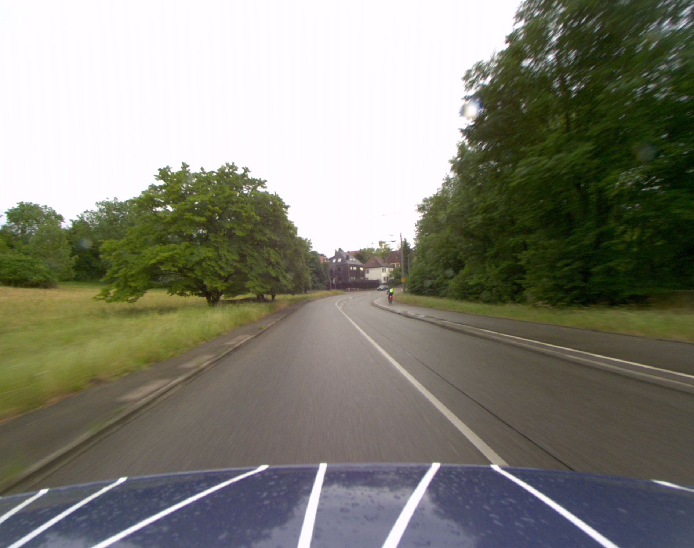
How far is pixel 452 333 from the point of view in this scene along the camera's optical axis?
13599mm

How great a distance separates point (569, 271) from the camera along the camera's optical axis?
1451 centimetres

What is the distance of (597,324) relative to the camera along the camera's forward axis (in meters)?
10.9

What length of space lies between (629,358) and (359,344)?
6382 mm

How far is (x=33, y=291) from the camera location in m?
38.1

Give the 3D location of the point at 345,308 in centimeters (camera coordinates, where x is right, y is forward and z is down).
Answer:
(-24, 3015, 319)

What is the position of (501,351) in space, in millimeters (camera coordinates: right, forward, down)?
(4117, 9189, 2101)

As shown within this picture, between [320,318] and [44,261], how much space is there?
5038 cm

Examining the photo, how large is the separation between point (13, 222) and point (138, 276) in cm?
7086

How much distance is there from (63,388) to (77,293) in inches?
1899

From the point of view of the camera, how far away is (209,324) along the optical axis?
12258 mm

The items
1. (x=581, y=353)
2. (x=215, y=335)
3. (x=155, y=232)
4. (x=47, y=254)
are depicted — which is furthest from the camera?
(x=47, y=254)

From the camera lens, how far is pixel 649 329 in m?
9.20

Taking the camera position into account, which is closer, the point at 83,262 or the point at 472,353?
the point at 472,353

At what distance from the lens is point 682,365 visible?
259 inches

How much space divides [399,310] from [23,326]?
2223 cm

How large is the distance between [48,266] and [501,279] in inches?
2307

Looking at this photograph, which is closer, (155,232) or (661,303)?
(661,303)

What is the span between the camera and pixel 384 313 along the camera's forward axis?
24825mm

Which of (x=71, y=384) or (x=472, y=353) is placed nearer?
(x=71, y=384)

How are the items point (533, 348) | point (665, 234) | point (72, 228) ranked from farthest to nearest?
point (72, 228), point (665, 234), point (533, 348)

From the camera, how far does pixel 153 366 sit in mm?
6944

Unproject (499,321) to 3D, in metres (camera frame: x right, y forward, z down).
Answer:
(6.69, 15.25, 2.12)
